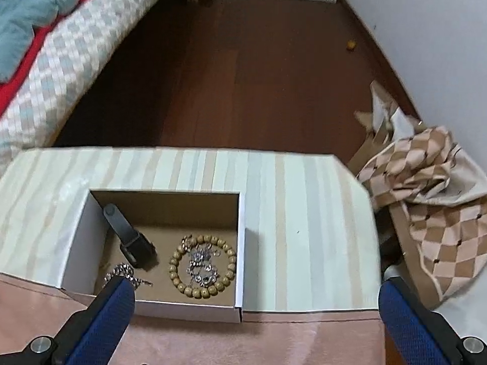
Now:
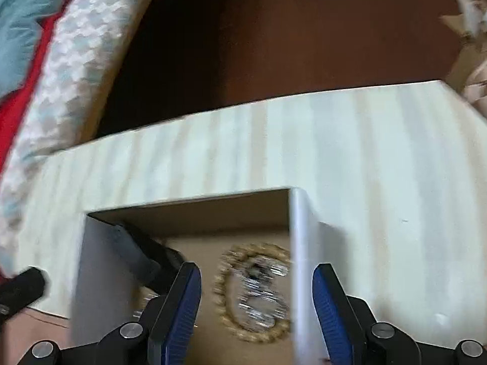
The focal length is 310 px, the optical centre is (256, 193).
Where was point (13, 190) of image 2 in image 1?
out of view
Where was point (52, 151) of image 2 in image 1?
[25, 147]
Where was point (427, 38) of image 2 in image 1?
[340, 128]
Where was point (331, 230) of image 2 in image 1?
[251, 233]
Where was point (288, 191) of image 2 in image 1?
[238, 195]
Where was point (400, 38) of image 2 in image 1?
[317, 125]
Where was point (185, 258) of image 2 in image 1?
[148, 240]
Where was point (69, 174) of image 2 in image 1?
[46, 168]
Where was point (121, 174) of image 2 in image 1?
[102, 176]
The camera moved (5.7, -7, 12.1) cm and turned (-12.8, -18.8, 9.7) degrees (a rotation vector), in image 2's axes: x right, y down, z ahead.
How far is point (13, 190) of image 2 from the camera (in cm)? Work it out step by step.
Same point in image 1: out of view, so can't triangulate
Depth ≈ 38.0 cm
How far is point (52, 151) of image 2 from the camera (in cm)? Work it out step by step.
Same point in image 1: (25, 147)
Lens distortion: too large to triangulate
Depth ≈ 43.4 cm
